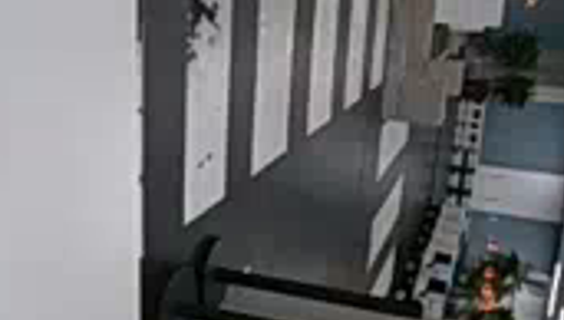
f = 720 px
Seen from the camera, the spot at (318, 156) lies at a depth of 4.627 meters.
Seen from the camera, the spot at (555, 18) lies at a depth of 14.288 meters.
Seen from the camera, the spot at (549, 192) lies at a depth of 14.764 meters.
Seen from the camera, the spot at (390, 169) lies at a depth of 7.917 meters.
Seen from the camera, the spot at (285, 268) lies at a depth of 4.248 meters.
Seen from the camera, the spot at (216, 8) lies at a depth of 2.725 meters.
